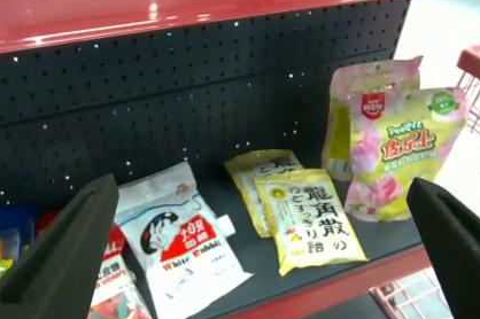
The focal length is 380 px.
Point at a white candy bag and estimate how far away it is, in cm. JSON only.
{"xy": [164, 217], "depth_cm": 54.1}
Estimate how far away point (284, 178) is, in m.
0.63
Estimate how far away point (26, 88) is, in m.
0.49
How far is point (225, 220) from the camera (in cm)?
56.7
